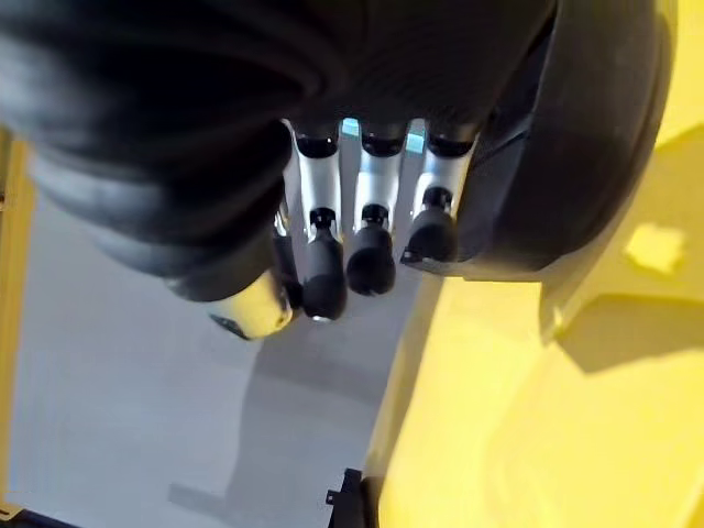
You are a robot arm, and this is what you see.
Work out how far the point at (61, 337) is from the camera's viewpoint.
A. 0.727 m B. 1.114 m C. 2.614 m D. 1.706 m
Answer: A. 0.727 m
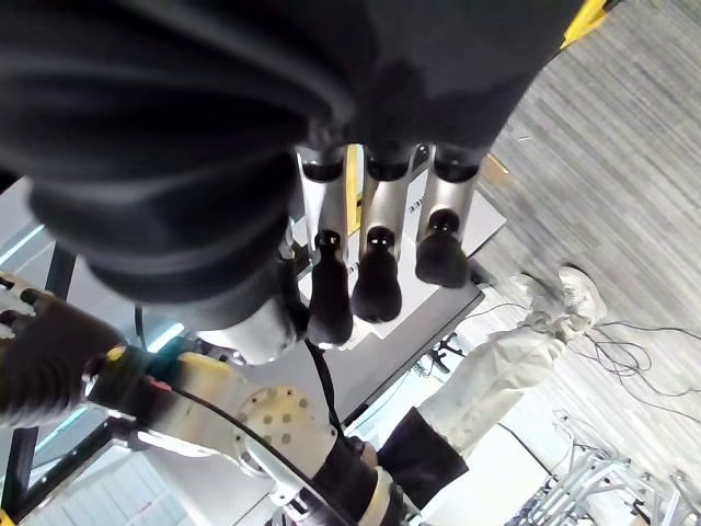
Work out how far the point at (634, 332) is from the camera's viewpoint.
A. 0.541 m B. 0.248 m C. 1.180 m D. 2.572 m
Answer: C. 1.180 m
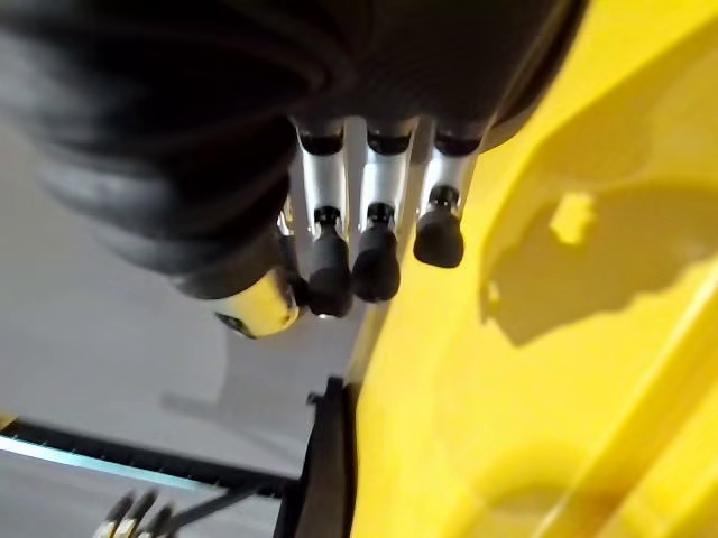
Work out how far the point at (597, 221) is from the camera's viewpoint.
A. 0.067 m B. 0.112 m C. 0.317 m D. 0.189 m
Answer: B. 0.112 m
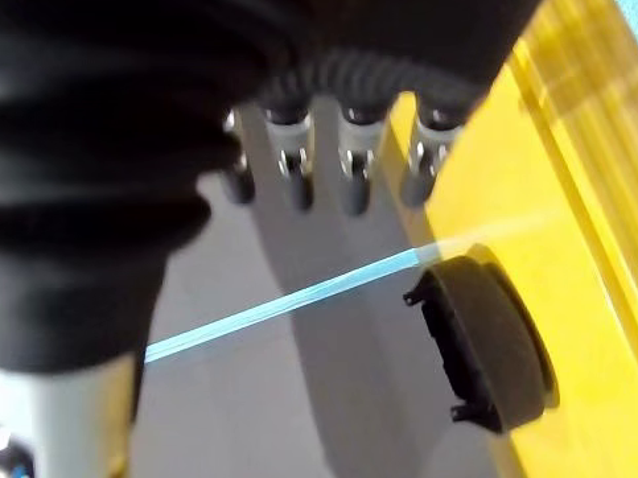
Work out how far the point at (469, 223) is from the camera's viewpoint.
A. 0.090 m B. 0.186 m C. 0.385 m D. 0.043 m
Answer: C. 0.385 m
